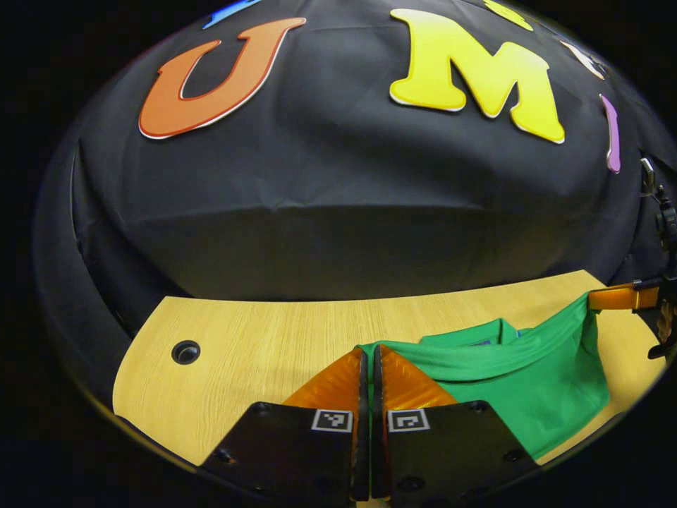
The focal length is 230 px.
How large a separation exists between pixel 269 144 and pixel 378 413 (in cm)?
30.7

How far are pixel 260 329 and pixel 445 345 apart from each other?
251mm

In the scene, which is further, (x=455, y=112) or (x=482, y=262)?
(x=482, y=262)

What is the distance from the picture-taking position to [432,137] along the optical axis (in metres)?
0.235

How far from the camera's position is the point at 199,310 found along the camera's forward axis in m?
0.320

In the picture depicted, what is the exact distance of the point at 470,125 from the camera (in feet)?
0.726

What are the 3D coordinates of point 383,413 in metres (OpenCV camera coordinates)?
(0.015, 0.073, 0.068)

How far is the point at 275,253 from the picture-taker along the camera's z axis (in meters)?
0.309

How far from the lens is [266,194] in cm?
27.0

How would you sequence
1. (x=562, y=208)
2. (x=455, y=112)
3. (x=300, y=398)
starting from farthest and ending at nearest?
1. (x=562, y=208)
2. (x=455, y=112)
3. (x=300, y=398)

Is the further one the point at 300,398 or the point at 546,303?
the point at 546,303

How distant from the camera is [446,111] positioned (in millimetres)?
217

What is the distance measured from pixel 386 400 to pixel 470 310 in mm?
296

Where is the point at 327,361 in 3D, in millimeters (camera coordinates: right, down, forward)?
(-18, 144, 241)

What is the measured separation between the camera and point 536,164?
230 millimetres

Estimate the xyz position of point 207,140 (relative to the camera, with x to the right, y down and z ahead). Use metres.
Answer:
(-0.190, -0.174, 0.235)

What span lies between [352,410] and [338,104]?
0.322 m

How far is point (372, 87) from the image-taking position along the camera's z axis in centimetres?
21.2

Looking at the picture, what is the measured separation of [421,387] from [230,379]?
0.763 feet

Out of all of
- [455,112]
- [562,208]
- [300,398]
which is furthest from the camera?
[562,208]

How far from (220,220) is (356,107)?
24.3cm

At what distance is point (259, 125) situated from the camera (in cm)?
23.5

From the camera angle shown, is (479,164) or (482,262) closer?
(479,164)
